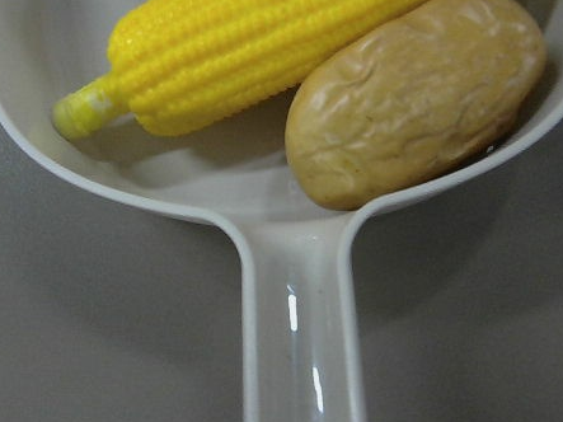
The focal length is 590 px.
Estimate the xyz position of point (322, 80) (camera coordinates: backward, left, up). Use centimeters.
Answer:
(-19.6, -1.3, 4.3)

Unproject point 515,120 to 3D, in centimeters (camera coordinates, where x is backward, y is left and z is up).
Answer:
(-20.1, -7.9, 3.1)

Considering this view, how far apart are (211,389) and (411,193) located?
10.8cm

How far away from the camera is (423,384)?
0.221m

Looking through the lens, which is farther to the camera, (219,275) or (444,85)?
(219,275)

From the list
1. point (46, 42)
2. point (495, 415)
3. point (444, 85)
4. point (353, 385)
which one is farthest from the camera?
point (46, 42)

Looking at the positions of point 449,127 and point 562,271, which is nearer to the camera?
point 449,127

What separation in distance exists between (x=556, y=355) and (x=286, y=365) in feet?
0.391

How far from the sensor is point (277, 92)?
216mm

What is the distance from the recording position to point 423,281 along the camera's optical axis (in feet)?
0.747

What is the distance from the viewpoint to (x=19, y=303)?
0.773 ft

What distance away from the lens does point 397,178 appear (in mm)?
191

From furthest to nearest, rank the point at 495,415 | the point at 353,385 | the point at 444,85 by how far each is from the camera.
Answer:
1. the point at 495,415
2. the point at 444,85
3. the point at 353,385

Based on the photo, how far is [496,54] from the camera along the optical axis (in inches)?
7.50

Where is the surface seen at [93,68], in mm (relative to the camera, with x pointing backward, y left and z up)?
(-241, 78, 59)

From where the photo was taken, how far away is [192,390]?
0.225 metres

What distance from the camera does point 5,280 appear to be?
0.238m

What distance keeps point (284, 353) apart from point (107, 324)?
10.3cm

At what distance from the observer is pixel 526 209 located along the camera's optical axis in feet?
0.757

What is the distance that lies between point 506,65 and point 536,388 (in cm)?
11.6

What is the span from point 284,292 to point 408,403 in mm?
88

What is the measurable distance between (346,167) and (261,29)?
0.054m
